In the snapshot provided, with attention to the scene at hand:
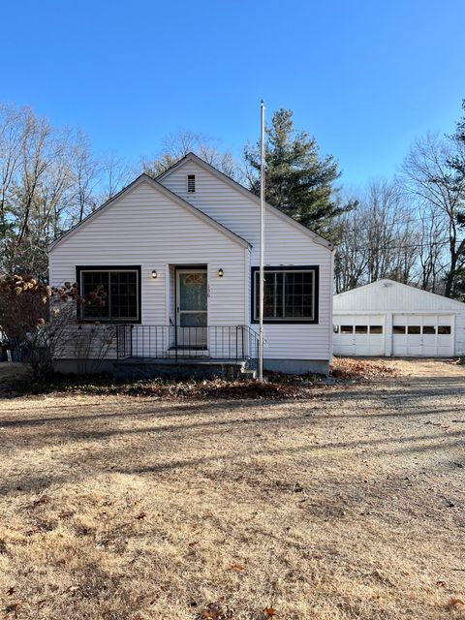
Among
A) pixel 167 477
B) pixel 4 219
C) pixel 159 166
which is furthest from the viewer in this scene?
pixel 159 166

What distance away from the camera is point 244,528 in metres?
3.44

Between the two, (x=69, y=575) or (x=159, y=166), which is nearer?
(x=69, y=575)

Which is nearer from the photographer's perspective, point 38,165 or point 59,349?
point 59,349

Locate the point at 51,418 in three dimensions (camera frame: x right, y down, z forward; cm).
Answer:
(-291, 174, 721)

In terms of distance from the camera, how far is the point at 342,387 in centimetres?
1017

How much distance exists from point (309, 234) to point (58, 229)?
19993mm

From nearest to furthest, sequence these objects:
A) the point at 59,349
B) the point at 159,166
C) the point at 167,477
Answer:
the point at 167,477 < the point at 59,349 < the point at 159,166

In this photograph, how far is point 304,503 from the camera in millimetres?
3916

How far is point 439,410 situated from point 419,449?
264 cm

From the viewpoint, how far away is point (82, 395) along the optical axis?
9.18 metres

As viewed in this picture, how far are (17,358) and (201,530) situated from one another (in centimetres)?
1498

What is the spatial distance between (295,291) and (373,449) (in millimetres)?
6375

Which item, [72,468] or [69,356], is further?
[69,356]

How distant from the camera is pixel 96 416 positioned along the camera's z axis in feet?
24.0

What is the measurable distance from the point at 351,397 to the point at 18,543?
693cm

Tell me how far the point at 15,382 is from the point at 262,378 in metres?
5.73

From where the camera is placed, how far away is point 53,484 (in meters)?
4.29

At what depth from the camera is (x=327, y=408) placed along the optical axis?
7895 millimetres

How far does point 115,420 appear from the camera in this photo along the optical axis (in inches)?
274

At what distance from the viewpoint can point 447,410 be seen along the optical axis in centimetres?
791

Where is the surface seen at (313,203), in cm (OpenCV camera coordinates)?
(462, -606, 2561)

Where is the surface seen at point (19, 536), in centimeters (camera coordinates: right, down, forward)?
(-156, 166, 329)
